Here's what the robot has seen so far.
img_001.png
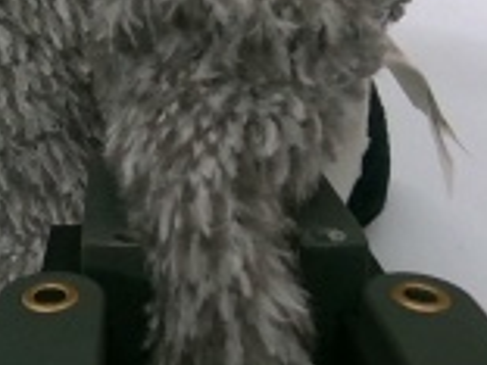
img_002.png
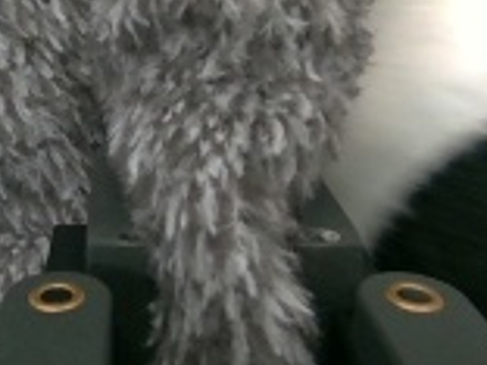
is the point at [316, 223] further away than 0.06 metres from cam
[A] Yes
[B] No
A
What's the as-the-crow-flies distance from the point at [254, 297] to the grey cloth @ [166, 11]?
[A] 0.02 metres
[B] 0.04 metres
B
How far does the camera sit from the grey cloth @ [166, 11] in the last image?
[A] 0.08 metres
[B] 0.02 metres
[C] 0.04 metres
A
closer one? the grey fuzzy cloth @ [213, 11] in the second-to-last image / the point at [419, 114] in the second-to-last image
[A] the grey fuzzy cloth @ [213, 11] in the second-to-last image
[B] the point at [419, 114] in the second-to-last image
A
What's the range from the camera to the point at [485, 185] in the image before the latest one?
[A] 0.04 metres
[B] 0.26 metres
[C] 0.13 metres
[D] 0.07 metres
B
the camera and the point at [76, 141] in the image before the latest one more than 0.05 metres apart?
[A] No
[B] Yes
B
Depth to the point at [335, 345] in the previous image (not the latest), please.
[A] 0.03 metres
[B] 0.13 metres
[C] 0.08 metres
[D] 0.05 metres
C
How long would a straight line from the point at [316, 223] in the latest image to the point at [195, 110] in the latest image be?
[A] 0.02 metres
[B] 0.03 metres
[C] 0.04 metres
A
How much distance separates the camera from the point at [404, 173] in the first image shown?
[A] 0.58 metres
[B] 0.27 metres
B
